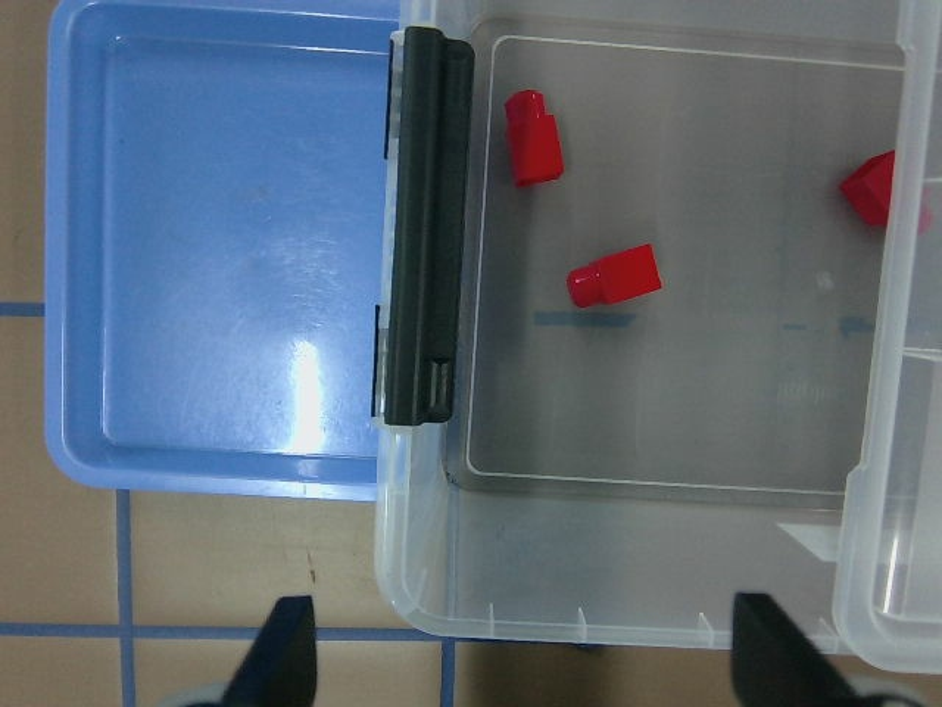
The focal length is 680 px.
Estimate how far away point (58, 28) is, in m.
0.43
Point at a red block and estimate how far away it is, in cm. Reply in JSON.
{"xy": [623, 276], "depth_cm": 44.9}
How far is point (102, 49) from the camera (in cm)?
45.8
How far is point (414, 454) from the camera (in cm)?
32.8
